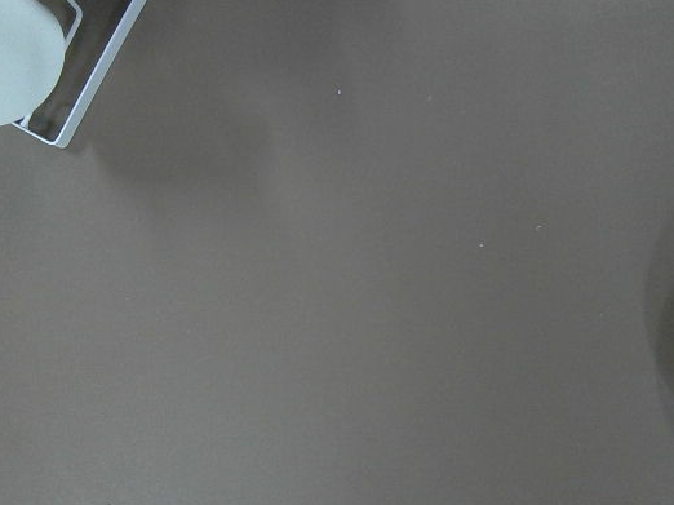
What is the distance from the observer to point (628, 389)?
39.6 centimetres

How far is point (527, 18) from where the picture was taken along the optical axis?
395mm

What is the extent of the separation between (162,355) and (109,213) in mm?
101

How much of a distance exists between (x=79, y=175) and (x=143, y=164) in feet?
0.144

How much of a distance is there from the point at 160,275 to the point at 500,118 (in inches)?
9.77

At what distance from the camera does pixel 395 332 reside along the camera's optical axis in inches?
15.71

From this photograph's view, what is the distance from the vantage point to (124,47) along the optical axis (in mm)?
402

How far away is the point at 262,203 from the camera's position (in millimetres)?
400

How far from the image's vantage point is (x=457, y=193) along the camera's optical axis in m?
0.397

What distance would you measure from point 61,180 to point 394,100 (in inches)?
8.97

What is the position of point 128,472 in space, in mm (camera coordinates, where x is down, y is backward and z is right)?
(148, -404, -141)

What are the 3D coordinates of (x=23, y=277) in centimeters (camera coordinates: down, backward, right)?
(1.7, -40.5, -21.0)

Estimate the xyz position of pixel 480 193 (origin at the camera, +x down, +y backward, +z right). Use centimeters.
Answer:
(-3.9, -39.7, 9.5)

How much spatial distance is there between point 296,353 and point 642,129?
272mm

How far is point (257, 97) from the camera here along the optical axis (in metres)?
0.400

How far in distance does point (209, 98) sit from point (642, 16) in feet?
0.948

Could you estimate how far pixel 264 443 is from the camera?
1.319 feet

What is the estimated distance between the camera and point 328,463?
1.316 ft
